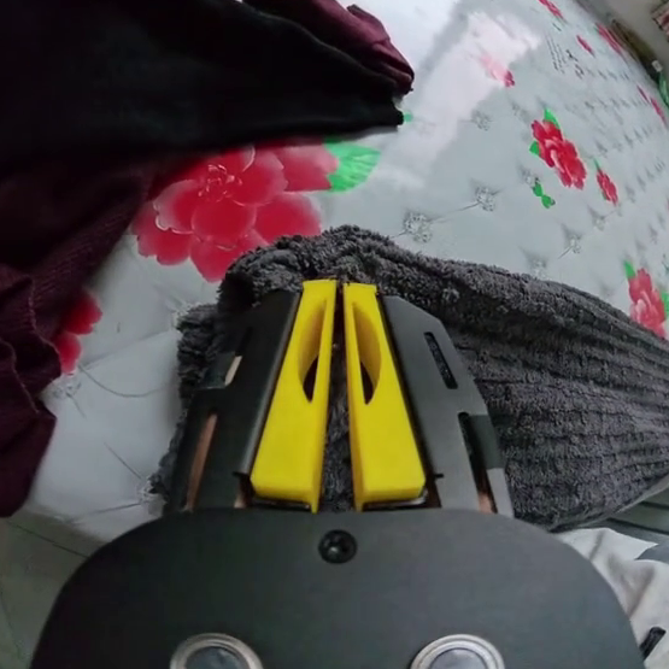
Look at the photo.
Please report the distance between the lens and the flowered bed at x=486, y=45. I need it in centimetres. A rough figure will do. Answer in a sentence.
The camera is separated from the flowered bed at x=486, y=45 by 48 cm.

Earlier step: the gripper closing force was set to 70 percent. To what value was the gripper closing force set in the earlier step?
70 percent

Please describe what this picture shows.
A black gripper with yellow jaw inserts is positioned over a dark grey textured cloth, with dark garments lying nearby on a flower-patterned surface.

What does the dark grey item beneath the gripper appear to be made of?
Soft, fluffy fabric

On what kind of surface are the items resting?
They are resting on a pale, glossy surface decorated with red flowers and green leaves.

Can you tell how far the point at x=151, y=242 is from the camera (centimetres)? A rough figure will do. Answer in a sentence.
The distance from the camera to the point at x=151, y=242 is 30 cm.

